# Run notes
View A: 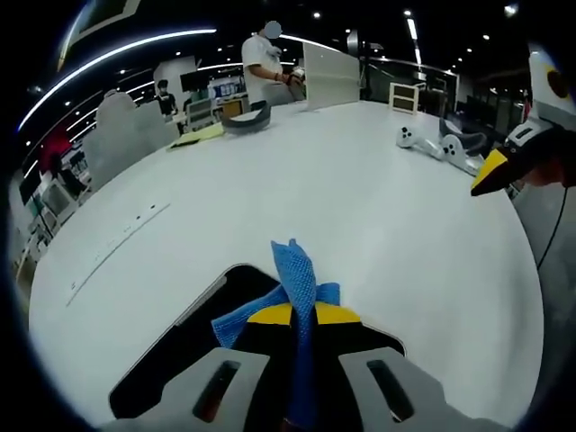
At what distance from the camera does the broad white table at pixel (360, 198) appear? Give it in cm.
about 23.3 centimetres
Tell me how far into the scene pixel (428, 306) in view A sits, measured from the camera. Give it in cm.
about 11.7 centimetres
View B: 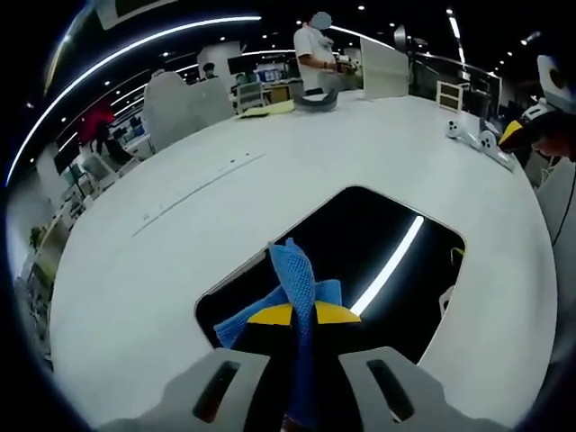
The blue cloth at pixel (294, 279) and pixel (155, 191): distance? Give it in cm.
about 39.4 centimetres
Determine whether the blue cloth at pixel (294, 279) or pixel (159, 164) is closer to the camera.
the blue cloth at pixel (294, 279)
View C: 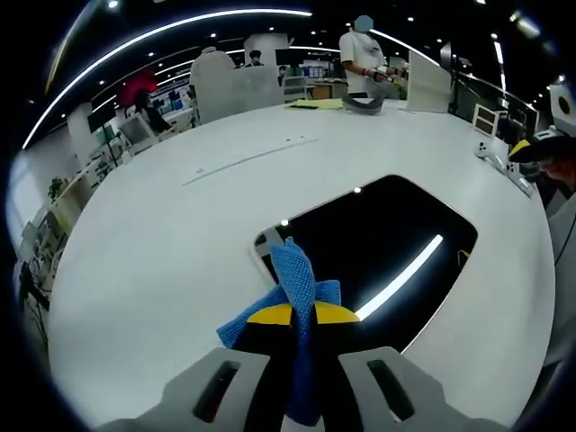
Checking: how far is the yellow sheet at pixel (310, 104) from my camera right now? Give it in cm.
about 73.4 centimetres
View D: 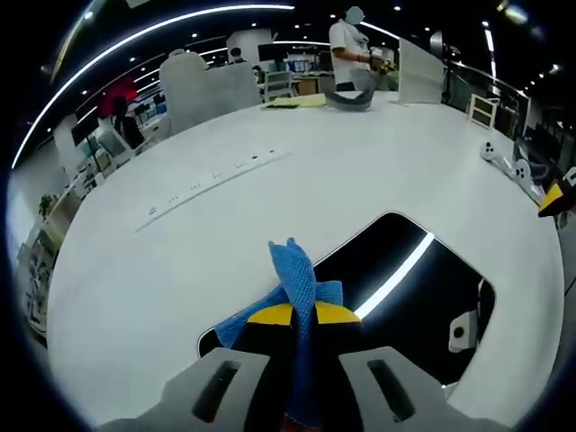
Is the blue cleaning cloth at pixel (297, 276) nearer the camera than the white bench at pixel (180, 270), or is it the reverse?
the blue cleaning cloth
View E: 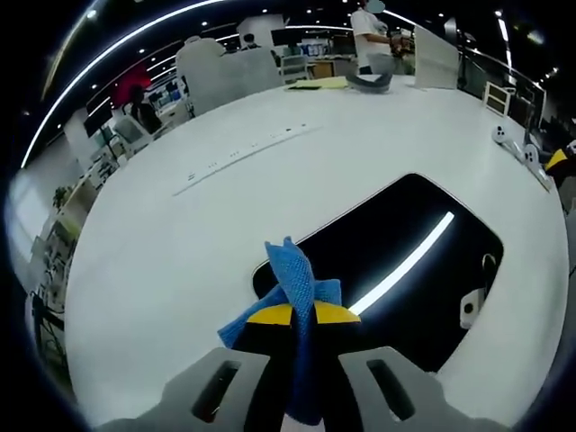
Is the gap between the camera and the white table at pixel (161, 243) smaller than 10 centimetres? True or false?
false
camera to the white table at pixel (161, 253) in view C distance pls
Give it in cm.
about 18.0 centimetres
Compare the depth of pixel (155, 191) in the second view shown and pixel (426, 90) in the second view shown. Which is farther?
pixel (426, 90) in the second view shown
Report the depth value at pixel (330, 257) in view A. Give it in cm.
about 16.7 centimetres
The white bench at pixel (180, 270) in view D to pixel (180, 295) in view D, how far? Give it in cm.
about 3.0 centimetres
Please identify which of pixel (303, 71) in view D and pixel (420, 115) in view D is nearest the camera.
pixel (420, 115) in view D
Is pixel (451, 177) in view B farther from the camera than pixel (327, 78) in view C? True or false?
false
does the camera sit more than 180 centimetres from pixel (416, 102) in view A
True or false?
false
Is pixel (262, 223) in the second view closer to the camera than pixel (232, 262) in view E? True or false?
false
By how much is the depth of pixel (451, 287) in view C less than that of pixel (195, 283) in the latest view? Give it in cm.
3.7 centimetres
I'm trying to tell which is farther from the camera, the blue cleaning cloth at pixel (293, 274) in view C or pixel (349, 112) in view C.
pixel (349, 112) in view C
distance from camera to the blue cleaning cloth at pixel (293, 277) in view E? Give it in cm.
about 11.6 centimetres
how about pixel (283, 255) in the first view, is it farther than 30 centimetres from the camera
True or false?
false
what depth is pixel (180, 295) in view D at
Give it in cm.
about 14.3 centimetres
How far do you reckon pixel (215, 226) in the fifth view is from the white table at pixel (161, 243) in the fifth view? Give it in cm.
about 8.6 centimetres
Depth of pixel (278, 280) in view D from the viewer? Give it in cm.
about 15.1 centimetres
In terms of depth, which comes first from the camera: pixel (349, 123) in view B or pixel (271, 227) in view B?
pixel (271, 227) in view B
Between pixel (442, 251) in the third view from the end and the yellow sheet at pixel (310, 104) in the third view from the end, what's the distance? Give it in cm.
about 80.4 centimetres
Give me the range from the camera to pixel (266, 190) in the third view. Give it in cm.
about 25.2 centimetres
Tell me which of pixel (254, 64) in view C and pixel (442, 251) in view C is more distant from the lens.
pixel (254, 64) in view C
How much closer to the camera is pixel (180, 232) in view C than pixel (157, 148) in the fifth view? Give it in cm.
30.4 centimetres
